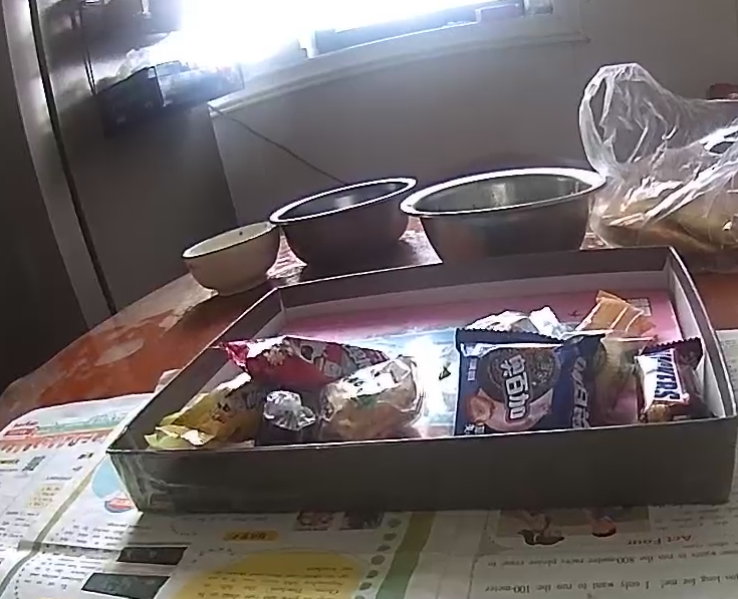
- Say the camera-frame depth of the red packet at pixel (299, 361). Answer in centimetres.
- 31.0 centimetres
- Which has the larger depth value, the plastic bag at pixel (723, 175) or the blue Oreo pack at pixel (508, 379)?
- the plastic bag
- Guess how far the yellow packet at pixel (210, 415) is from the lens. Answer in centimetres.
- 28.7 centimetres
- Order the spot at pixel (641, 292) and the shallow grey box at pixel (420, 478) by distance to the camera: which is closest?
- the shallow grey box at pixel (420, 478)
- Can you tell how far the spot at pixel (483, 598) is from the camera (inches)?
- 7.7 inches
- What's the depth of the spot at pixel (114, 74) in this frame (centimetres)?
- 112.2 centimetres
